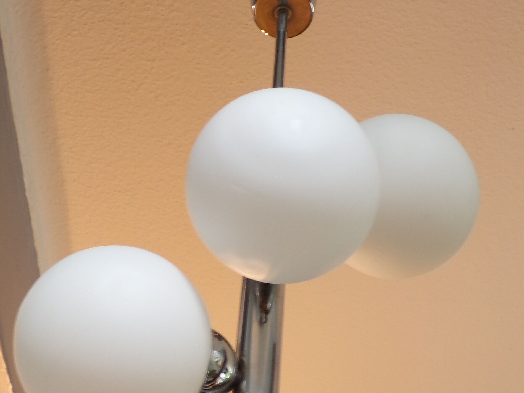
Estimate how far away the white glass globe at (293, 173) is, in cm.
65.7
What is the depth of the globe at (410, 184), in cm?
78.3
